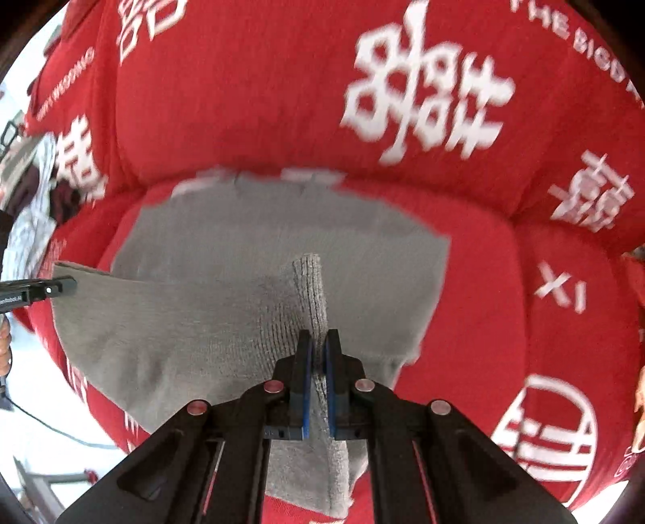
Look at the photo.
Prompt: Which is nearer to us in this shot, the red sofa cover at column 464, row 282 or point column 312, row 200?
A. point column 312, row 200
B. the red sofa cover at column 464, row 282
Response: B

Prompt: Which is nearer to us in this shot, point column 406, row 148 or point column 372, row 71?
A. point column 372, row 71
B. point column 406, row 148
Response: A

Prompt: distance from point column 406, row 148 to the red sofa cover at column 464, row 282?
A. 7.8cm
B. 16.2cm
C. 33.5cm
D. 3.8cm
Response: B

Prompt: What's the camera's distance to point column 431, row 303?
A. 4.6cm
B. 21.4cm
C. 9.9cm
Response: B

Prompt: Where along the depth axis is point column 387, row 321, counting from the camera?
A. 13.6cm
B. 21.2cm
Response: B

Prompt: What distance separates point column 345, row 291 from the camera?
A. 6.4cm
B. 9.8cm
C. 23.2cm
D. 15.1cm
Response: C

